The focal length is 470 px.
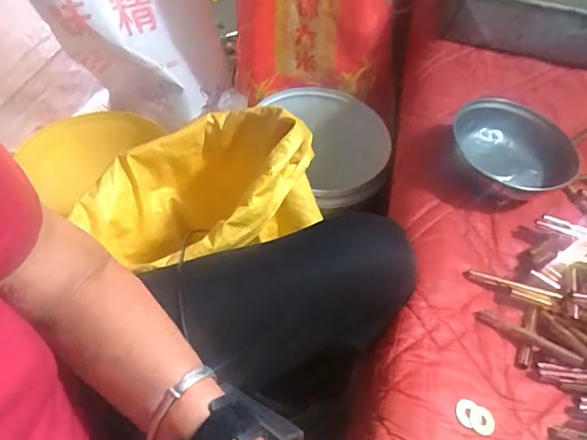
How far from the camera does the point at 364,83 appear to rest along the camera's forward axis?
3.109 ft

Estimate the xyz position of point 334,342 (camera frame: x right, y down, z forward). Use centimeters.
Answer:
(4.0, 11.8, 45.2)

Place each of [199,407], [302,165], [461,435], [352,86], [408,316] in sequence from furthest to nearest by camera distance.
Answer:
[352,86] → [302,165] → [408,316] → [461,435] → [199,407]

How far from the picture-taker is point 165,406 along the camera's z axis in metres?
0.307

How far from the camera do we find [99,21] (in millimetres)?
909

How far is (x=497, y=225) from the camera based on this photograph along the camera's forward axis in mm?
517

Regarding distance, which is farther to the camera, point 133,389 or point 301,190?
point 301,190

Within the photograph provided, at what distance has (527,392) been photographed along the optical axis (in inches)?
16.35

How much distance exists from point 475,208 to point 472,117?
0.123m

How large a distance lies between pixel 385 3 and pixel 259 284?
0.626 m

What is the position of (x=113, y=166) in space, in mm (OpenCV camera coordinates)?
(-265, -78, 689)

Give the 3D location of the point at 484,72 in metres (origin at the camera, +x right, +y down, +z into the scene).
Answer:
(0.285, -0.221, 0.697)

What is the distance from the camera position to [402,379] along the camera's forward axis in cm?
41.2

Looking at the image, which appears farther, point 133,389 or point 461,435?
point 461,435

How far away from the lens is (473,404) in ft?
1.310

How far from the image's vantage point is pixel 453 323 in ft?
1.459

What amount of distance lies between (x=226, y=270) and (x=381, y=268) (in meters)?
0.151

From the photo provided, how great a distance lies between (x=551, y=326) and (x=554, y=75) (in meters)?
0.446

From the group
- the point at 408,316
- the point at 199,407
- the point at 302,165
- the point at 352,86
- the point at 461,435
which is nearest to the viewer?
the point at 199,407

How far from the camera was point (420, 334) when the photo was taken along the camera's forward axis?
1.430ft

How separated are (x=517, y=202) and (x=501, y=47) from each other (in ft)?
1.179

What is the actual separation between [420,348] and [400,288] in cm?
5.6
